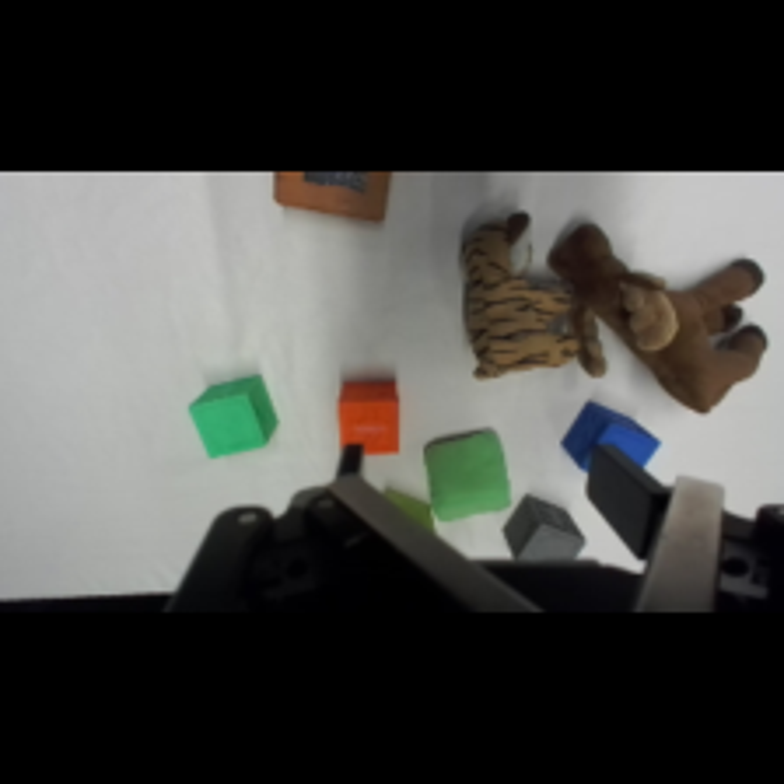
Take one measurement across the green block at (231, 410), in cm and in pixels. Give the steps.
Physical size ≈ 6.2 cm
Edge pixels: (224, 387), (245, 450)
Size in pixels = √((245 − 224)² + (450 − 387)²) = 66 px
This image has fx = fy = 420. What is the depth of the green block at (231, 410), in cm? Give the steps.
Distance = focal length × physical size / size in pixels = 420 × 6.2 / 66 = 39.5 cm
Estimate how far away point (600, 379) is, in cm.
43.2
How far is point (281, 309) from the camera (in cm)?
40.1
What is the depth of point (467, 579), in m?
0.076
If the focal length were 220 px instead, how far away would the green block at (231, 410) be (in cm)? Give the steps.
Distance = focal length × physical size / size in pixels = 220 × 6.2 / 66 = 20.7 cm
